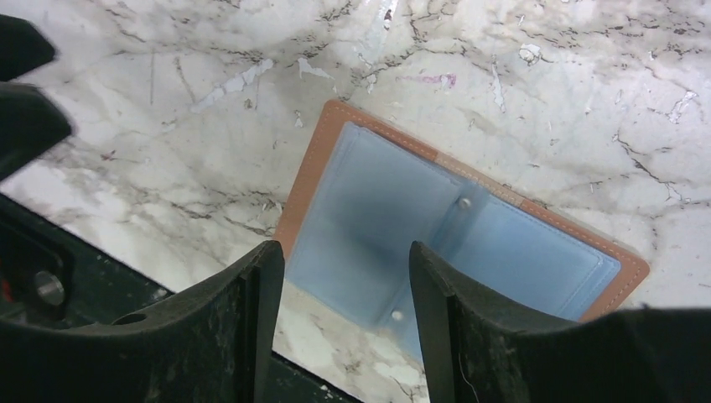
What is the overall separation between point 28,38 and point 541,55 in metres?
0.186

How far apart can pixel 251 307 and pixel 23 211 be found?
0.295 metres

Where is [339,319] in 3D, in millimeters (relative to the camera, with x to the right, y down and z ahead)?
(-11, 69, 216)

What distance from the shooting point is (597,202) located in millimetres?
155

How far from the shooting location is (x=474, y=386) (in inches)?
2.60

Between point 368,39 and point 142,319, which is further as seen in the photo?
point 368,39

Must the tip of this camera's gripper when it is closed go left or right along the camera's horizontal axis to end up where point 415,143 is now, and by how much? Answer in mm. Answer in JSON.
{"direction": "right", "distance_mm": 32}

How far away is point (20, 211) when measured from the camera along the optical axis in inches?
11.18

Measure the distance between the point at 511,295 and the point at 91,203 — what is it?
0.279 m

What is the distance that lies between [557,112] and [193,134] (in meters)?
0.188

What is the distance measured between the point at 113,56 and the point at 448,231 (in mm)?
216

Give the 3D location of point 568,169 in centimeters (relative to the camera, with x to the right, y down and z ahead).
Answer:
(9.0, -1.5, 15.4)

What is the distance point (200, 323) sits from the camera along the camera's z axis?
0.072 meters

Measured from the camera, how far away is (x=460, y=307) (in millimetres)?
81

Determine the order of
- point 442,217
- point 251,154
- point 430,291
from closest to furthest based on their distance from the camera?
point 430,291
point 442,217
point 251,154

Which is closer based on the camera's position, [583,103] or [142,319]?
[142,319]

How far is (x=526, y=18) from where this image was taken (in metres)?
0.143

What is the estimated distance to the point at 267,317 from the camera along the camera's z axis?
0.123 meters

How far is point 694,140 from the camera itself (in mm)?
138

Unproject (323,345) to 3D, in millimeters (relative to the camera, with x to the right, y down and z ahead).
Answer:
(-21, 88, 226)

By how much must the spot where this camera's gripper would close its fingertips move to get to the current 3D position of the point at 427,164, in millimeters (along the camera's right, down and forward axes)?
(38, -38, 23)

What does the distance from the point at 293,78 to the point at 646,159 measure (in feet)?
0.522

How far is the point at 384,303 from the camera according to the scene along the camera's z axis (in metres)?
0.203

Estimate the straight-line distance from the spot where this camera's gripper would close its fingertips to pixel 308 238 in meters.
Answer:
0.060

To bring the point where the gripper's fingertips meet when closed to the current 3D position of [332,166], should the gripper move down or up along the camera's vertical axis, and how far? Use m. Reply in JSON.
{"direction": "up", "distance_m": 0.038}

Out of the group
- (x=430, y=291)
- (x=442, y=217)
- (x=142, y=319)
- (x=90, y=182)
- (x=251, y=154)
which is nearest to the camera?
(x=142, y=319)
